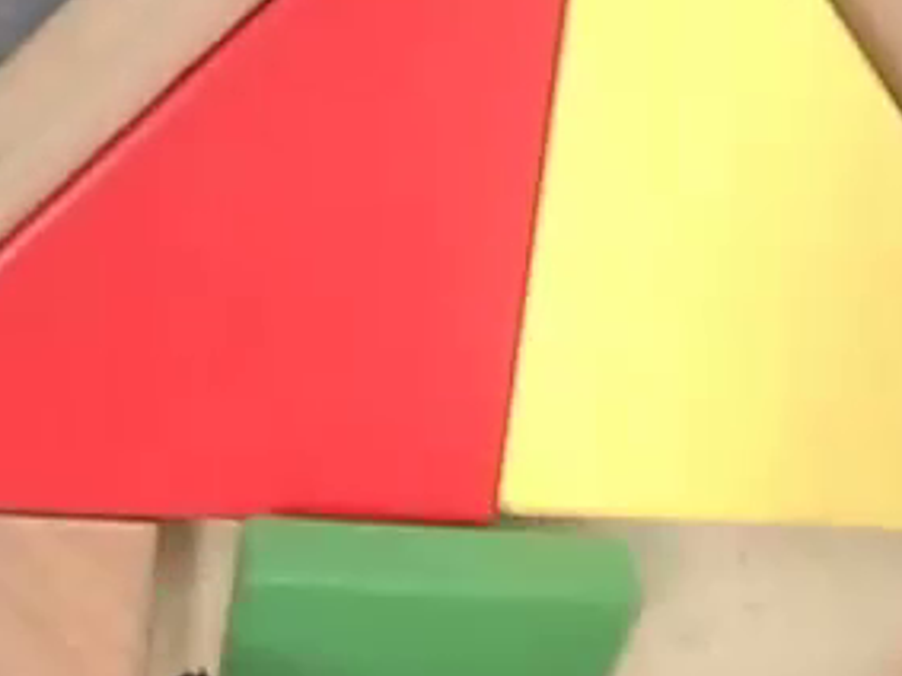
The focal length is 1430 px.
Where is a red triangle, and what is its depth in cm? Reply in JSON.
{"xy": [253, 317], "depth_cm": 13.1}
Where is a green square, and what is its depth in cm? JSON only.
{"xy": [419, 674], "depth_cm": 13.5}
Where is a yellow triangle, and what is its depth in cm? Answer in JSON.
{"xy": [779, 333], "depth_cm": 13.7}
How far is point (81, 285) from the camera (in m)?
0.129
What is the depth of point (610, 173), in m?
0.131
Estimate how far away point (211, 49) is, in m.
0.125
